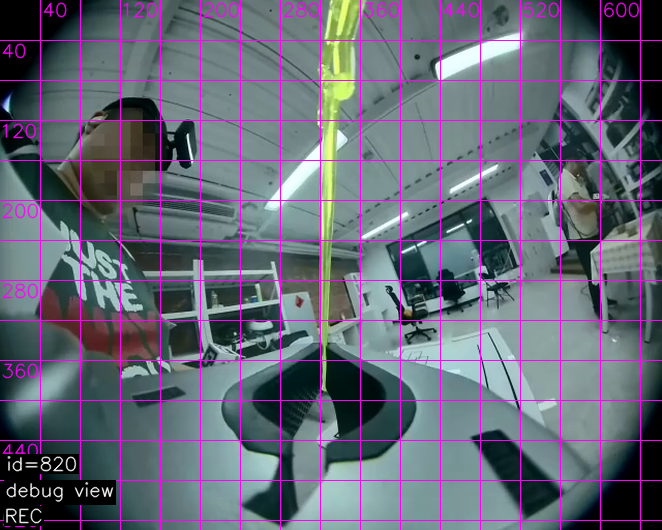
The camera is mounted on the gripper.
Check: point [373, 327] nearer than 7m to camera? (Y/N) Y
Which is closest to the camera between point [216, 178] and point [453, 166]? point [216, 178]
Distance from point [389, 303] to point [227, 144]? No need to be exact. about 5.5m
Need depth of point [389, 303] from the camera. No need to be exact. about 4.9m
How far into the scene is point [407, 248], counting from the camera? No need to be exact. about 5.0m
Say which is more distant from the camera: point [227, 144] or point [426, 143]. point [426, 143]
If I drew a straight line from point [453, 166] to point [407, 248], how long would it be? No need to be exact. about 3.0m
